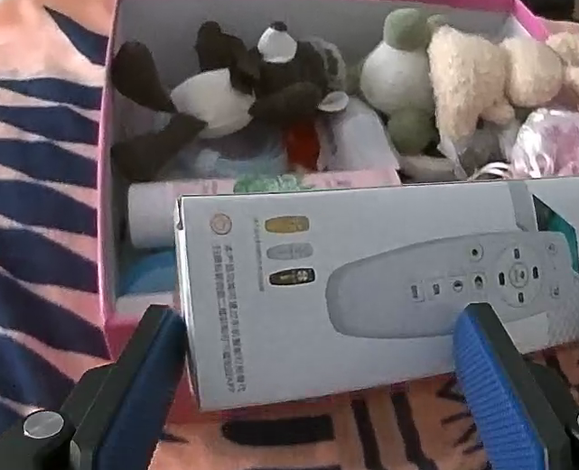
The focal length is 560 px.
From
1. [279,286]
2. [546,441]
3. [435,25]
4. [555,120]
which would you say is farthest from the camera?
[435,25]

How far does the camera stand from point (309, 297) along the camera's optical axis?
0.116m

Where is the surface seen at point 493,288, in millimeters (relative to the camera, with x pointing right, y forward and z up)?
(49, 127, -14)

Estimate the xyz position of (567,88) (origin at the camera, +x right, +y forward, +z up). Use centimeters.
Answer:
(16.6, 29.4, 8.5)

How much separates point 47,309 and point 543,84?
0.306 metres

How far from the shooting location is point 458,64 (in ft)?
0.962

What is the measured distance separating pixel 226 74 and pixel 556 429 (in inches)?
11.06

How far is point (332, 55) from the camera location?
0.345m

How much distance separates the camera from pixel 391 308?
120 millimetres

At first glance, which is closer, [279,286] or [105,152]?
[279,286]

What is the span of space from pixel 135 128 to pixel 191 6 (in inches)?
3.93

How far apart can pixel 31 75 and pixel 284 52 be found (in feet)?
0.740

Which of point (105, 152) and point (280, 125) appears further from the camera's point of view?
point (280, 125)

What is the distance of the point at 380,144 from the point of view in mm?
334

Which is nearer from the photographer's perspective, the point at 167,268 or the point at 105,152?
the point at 105,152

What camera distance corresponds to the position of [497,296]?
12.7 cm

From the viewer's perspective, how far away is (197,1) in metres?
0.333

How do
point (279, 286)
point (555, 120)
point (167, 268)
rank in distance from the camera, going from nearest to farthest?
point (279, 286), point (167, 268), point (555, 120)

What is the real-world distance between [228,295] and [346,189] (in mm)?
36

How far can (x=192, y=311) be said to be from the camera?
0.366 feet

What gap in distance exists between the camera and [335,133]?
0.348 meters

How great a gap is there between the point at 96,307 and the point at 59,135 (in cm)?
14.1

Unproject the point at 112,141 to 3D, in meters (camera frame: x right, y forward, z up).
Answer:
(-0.090, 0.269, 0.046)
